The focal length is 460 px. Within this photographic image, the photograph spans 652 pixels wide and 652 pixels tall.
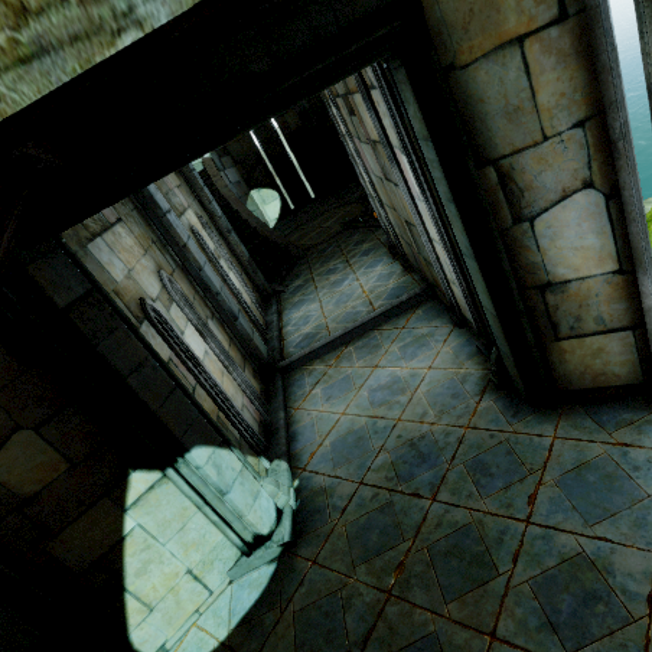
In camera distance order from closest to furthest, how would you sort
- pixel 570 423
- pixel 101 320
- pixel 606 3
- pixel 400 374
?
pixel 606 3, pixel 101 320, pixel 570 423, pixel 400 374

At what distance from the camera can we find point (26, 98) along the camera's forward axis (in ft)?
3.11

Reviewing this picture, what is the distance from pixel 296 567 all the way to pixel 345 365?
10.7 ft

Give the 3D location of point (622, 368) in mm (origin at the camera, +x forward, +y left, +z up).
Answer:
(4069, -2773, -399)

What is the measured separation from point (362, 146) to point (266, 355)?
12.4ft

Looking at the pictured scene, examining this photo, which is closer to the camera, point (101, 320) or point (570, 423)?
point (101, 320)

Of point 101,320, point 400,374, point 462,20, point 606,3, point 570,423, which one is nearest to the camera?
point 606,3

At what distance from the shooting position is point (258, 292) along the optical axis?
11.0 meters

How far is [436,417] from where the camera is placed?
17.5ft

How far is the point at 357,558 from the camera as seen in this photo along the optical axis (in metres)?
4.34

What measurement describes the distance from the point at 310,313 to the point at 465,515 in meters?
6.11

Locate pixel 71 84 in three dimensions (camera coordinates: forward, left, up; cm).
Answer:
(94, 48, 46)

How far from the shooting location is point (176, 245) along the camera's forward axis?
684 centimetres

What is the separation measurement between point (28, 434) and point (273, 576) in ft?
8.49

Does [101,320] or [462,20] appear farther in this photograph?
[101,320]

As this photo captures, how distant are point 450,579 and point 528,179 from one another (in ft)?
10.7

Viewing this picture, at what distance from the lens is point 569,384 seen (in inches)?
173

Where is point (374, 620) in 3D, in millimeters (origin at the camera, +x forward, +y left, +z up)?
(3780, -411, -2437)

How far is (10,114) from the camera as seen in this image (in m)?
0.96

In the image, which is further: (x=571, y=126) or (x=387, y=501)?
(x=387, y=501)

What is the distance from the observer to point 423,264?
24.7 ft

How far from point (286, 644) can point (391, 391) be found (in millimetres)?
3095

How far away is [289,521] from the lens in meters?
5.00
